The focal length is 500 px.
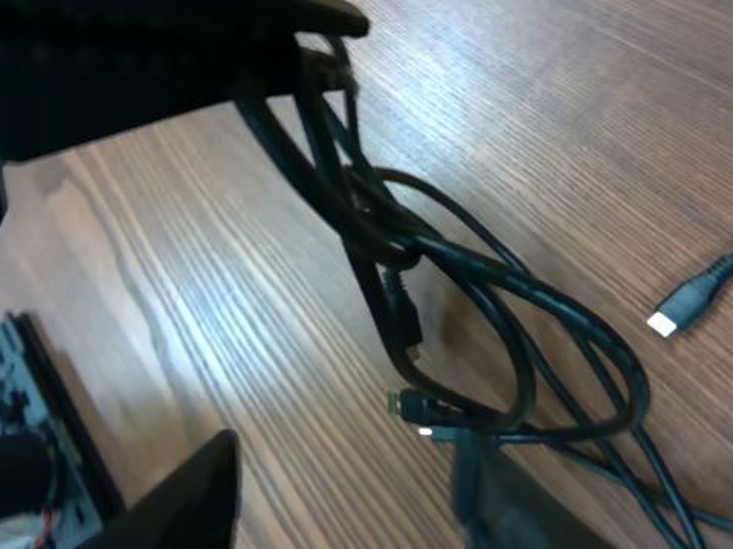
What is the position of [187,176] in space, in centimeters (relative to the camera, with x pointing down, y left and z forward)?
(-7.7, 14.1, 38.4)

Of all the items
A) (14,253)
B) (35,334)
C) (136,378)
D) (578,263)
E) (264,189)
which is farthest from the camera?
(14,253)

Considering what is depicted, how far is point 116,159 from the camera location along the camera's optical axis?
0.42m

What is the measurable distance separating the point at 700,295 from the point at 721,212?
4.1 centimetres

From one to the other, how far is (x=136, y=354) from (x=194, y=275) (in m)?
0.08

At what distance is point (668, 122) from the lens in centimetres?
25.2

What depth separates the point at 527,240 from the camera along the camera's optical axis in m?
0.27

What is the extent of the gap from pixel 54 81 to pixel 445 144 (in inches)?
9.58

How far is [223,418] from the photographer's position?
1.123 ft

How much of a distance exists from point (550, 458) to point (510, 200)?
5.45 inches

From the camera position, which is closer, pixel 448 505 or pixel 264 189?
pixel 448 505

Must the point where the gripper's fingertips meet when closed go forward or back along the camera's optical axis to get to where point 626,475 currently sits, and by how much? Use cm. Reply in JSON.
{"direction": "forward", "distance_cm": 14.2}

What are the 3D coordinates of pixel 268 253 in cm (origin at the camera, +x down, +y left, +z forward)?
(-1.4, 6.9, 34.3)

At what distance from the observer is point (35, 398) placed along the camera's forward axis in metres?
0.39

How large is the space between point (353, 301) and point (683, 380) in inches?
7.02

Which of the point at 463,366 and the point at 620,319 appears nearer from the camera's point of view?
the point at 620,319

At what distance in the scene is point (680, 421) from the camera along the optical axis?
0.770 ft

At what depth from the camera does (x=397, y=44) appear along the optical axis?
0.32m

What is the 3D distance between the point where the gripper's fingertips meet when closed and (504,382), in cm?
19.1

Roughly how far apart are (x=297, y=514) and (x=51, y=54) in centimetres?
29.7

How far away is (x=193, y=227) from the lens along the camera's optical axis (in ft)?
1.23

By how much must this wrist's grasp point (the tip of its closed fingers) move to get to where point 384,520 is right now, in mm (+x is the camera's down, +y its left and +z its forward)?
(108, -13, 192)

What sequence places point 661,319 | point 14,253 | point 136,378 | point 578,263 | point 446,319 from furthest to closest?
1. point 14,253
2. point 136,378
3. point 446,319
4. point 578,263
5. point 661,319

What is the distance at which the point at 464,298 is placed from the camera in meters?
0.28

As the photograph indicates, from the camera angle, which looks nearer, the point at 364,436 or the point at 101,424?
the point at 364,436

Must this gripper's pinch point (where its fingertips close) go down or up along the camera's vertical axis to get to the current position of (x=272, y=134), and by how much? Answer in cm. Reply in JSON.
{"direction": "up", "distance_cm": 6.6}

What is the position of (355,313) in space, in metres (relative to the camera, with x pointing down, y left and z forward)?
(0.024, 0.007, 0.310)
